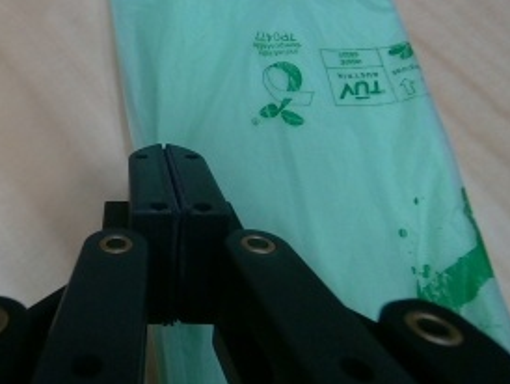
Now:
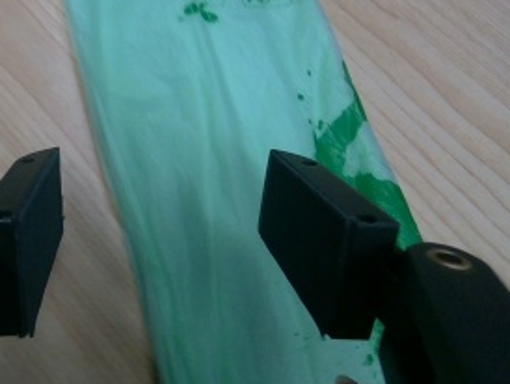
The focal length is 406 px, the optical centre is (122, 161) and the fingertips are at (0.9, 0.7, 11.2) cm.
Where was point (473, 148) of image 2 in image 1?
out of view
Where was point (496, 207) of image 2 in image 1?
out of view
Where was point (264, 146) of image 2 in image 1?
[353, 299]
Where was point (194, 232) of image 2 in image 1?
out of view
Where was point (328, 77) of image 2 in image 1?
[441, 208]
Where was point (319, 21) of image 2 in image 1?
[433, 129]
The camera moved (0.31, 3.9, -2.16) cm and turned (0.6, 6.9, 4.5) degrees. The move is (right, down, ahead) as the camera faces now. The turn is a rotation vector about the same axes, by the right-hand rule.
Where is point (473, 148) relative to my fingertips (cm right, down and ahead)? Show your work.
In image 1: out of view, so can't triangulate
Depth ≈ 14.8 cm
Right of the camera ≈ 13.0 cm
Down from the camera ≈ -0.5 cm
Offset = (right, down, depth) - fingertips = (13.0, -0.5, 14.8) - (0.9, 0.7, 11.2) = (12.1, -1.2, 3.6) cm
If I closed now, would that point be between the fingertips? no
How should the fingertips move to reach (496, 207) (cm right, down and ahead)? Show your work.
In image 1: out of view, so can't triangulate
Depth ≈ 14.0 cm
Right of the camera = (x - centre x) * depth / focal length = (496 - 122) * 14.0 / 406 = 12.9 cm
Down from the camera = (y - centre y) * depth / focal length = (207 - 161) * 14.0 / 406 = 1.6 cm
Offset = (right, down, depth) - fingertips = (12.9, 1.6, 14.0) - (0.9, 0.7, 11.2) = (12.0, 0.9, 2.8) cm
If I closed now, would that point be between the fingertips? no
